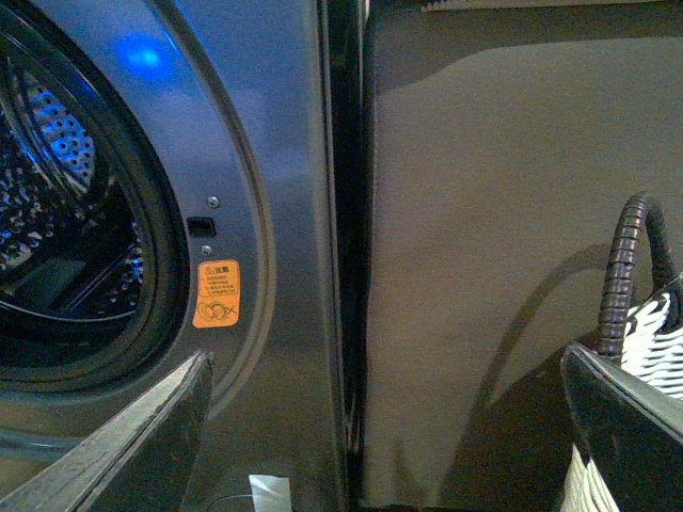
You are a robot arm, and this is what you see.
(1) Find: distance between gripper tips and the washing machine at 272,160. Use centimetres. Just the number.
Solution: 19.1
